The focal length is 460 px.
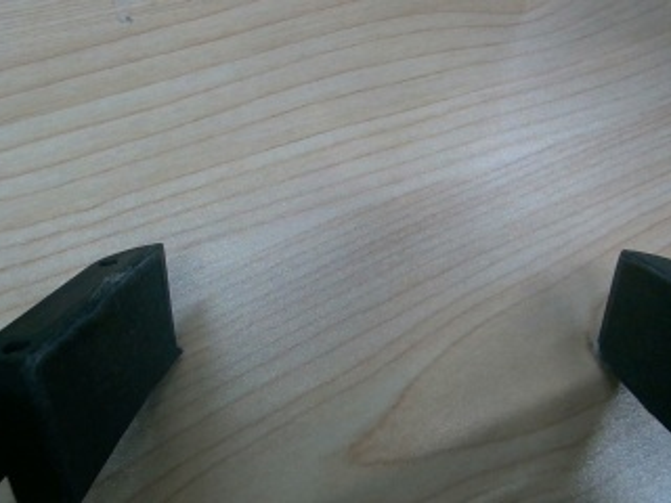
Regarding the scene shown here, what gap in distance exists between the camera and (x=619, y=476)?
0.288 feet

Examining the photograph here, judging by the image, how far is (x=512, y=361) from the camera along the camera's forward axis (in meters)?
0.10

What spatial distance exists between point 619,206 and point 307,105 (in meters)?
0.09

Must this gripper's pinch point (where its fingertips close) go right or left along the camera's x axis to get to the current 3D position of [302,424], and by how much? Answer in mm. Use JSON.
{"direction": "left", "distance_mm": 18}

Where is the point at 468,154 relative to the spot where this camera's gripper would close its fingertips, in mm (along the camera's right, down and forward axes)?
(24, -34, 8)

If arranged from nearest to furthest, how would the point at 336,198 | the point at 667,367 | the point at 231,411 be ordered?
the point at 667,367 < the point at 231,411 < the point at 336,198

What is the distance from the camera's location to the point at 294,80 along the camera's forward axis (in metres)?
0.13

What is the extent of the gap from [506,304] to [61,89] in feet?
0.45

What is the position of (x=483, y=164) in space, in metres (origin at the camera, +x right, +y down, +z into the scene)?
(0.039, -0.023, 0.119)

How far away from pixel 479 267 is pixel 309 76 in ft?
0.24

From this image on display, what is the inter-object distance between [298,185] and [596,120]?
3.35 inches

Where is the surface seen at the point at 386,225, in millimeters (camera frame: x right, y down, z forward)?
(13, -6, 112)

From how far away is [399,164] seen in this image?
12.0cm

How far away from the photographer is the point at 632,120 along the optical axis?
125mm

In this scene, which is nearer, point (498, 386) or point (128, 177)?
point (498, 386)

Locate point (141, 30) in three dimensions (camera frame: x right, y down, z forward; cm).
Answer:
(-6.0, -6.9, 14.2)

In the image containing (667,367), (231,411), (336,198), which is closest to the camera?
(667,367)

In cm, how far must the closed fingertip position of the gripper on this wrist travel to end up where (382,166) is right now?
3.1

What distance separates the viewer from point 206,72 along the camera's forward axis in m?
0.14

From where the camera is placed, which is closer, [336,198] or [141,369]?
[141,369]

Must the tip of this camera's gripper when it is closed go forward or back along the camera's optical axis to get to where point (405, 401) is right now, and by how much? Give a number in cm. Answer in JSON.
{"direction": "back", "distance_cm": 1.9}

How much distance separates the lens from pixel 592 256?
0.354 ft

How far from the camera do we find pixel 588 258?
108 mm

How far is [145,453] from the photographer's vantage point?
3.59 inches

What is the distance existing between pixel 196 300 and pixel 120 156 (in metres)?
0.05

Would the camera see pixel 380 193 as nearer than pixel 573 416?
No

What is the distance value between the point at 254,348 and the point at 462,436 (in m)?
0.05
